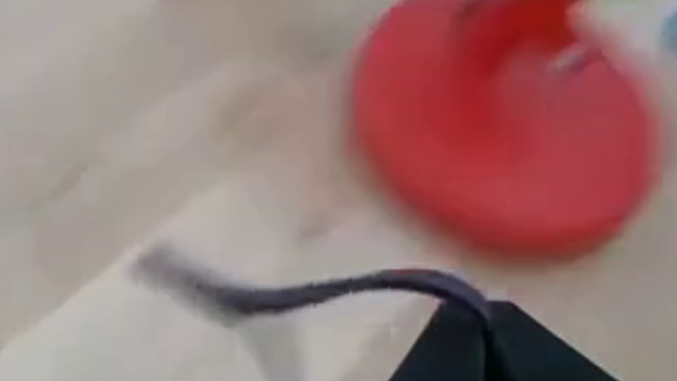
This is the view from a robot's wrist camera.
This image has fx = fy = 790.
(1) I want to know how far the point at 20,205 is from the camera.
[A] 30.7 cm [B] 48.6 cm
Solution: A
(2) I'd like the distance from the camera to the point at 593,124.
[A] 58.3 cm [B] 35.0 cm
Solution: B
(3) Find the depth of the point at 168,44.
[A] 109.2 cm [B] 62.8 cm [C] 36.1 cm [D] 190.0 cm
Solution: C
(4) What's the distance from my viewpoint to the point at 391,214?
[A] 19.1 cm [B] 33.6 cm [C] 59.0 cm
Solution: B
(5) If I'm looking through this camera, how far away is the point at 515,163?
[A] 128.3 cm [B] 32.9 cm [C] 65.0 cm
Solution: B
